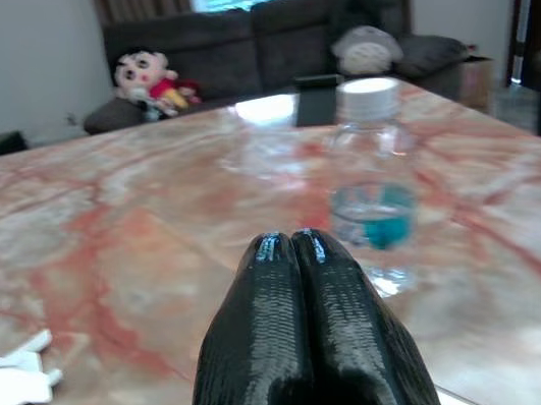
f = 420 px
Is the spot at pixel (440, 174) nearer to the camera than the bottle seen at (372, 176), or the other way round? It's the bottle seen at (372, 176).
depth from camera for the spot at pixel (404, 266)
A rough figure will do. Approximately 267 mm.
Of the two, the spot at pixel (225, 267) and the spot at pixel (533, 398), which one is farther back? The spot at pixel (225, 267).
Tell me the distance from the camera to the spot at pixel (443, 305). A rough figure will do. 256 mm.
